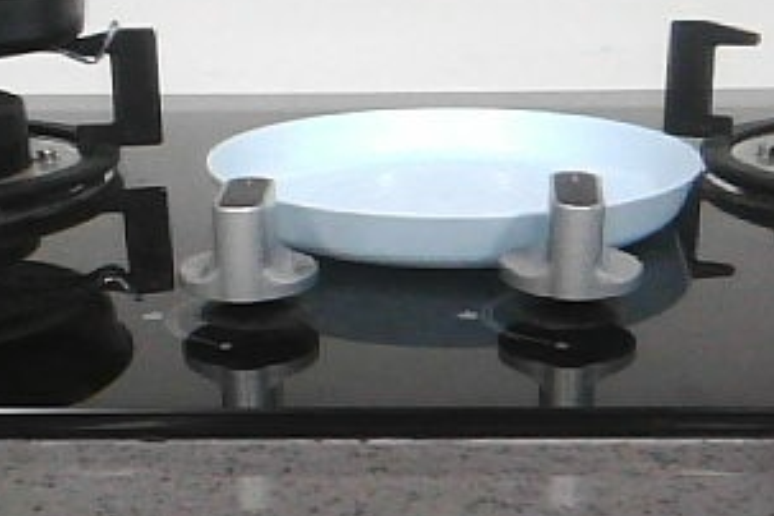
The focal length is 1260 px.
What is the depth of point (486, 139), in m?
0.554
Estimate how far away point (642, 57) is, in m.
0.774
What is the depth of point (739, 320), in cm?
83.4
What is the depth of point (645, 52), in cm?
77.3
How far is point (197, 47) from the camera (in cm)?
78.1
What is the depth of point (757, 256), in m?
0.818
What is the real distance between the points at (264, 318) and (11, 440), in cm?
8.6
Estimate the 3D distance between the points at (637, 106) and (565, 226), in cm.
47.7
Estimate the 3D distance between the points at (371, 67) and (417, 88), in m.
0.031
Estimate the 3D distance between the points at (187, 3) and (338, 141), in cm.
28.0
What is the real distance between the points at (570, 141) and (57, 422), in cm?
30.0
